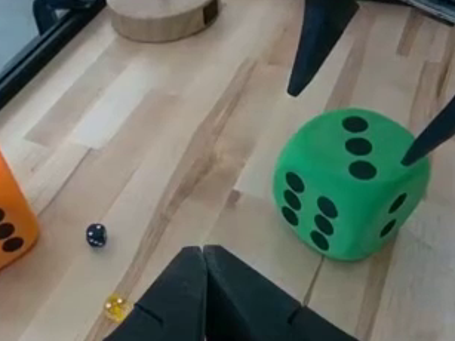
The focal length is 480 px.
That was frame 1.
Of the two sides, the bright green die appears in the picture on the right.
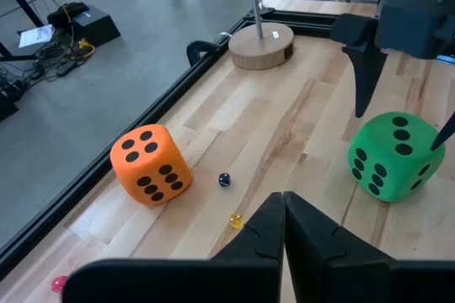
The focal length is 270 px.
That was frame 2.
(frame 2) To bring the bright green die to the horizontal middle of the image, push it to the left.
